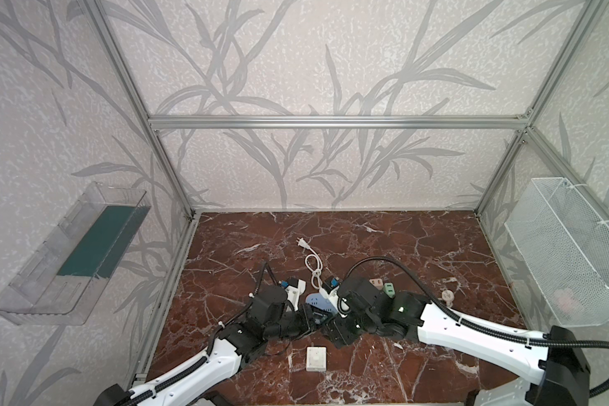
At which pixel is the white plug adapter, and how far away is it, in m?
(316, 356), 0.839 m
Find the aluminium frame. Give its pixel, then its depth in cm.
(155, 124), 95.5 cm
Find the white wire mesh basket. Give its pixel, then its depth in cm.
(595, 285), 61.5 cm
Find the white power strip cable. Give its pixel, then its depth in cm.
(314, 262), 107.8 cm
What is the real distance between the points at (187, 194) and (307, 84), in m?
0.641
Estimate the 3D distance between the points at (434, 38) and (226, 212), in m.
0.918
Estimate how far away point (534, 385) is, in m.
0.482
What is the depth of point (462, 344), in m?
0.496
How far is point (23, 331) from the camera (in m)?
0.592
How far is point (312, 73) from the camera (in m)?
0.878
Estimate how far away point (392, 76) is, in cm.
89.0
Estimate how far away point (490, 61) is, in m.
0.858
